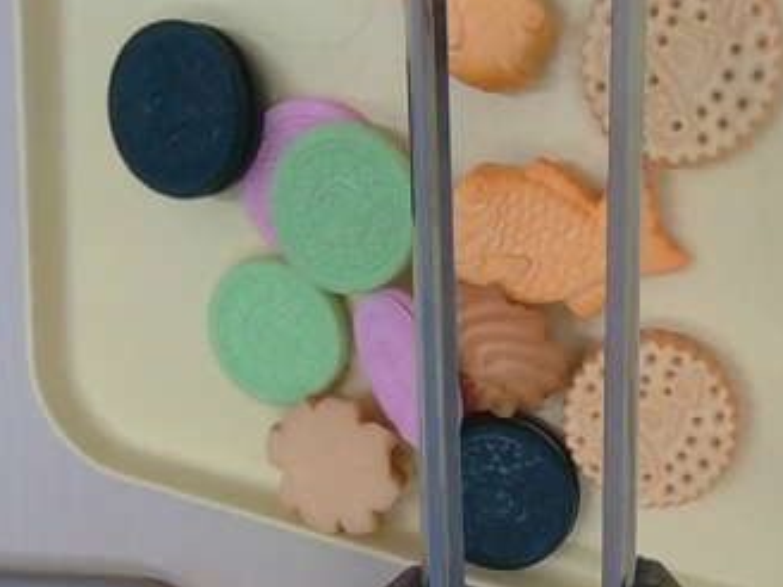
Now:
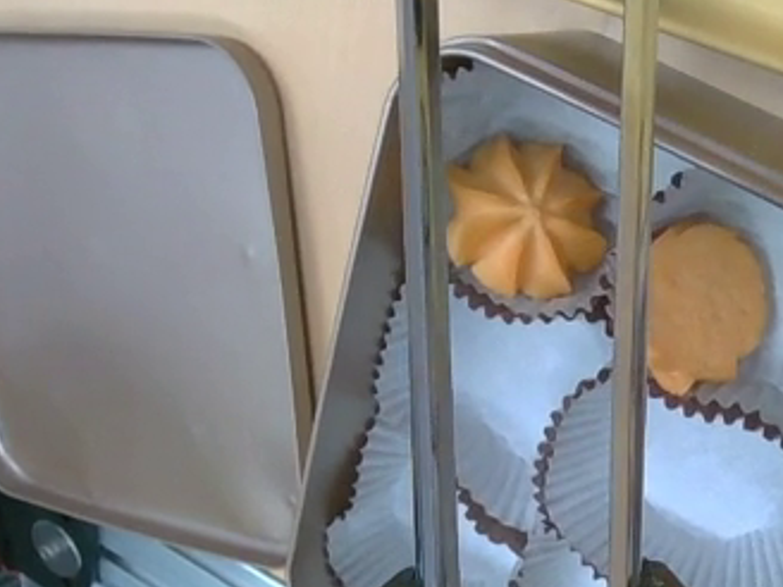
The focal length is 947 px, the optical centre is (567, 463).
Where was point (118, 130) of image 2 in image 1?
out of view
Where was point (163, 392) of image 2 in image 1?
out of view
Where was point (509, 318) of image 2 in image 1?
out of view
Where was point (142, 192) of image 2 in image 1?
out of view
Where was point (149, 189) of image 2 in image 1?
out of view
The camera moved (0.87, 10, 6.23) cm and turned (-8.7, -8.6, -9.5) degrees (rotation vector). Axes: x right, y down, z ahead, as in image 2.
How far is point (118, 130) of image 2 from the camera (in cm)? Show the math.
In image 1: out of view, so can't triangulate
Depth ≈ 32.2 cm
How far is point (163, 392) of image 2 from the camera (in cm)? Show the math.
In image 1: out of view, so can't triangulate
Depth ≈ 36.3 cm
